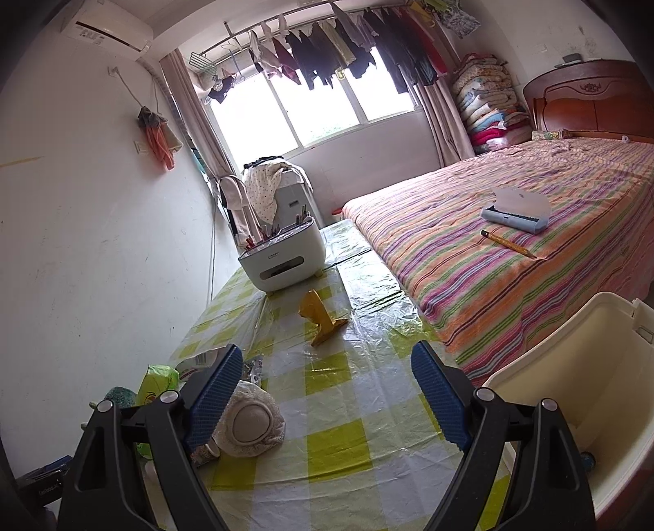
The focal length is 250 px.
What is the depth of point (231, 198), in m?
1.593
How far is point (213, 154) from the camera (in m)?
1.561
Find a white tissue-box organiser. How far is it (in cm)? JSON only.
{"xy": [284, 257], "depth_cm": 56.3}
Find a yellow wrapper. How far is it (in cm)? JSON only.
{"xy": [321, 319], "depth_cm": 35.2}
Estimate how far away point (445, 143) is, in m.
2.321
